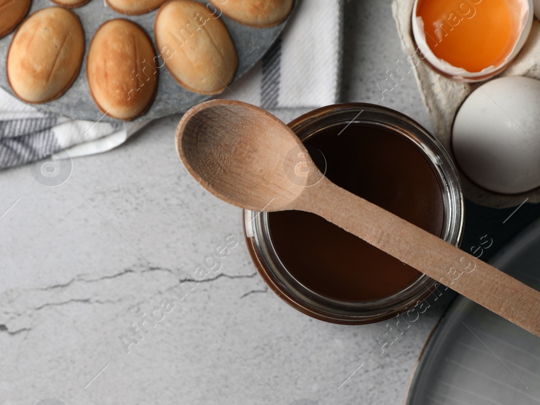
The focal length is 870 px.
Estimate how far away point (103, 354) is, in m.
0.393
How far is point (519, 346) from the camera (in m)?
0.348
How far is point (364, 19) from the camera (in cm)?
38.7
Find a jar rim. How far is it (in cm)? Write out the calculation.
Pixel: (420, 281)
Endpoints: (306, 312), (414, 121)
Span in pixels = sqrt((414 - 306)^2 + (312 - 121)^2) = 219 px
True span ≈ 8.5 cm
Distance from the camera = focal length * true span / span in pixels = 870 * 8.5 / 219 = 33.8 cm
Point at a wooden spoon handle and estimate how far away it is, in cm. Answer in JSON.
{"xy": [447, 265], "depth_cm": 31.0}
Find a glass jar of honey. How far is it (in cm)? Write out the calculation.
Pixel: (379, 179)
Endpoints: (305, 312), (411, 119)
Span in pixels = sqrt((411 - 305)^2 + (312 - 119)^2) = 220 px
True span ≈ 8.6 cm
Distance from the camera = focal length * true span / span in pixels = 870 * 8.6 / 220 = 34.0 cm
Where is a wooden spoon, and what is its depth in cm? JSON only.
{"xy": [297, 185], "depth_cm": 31.6}
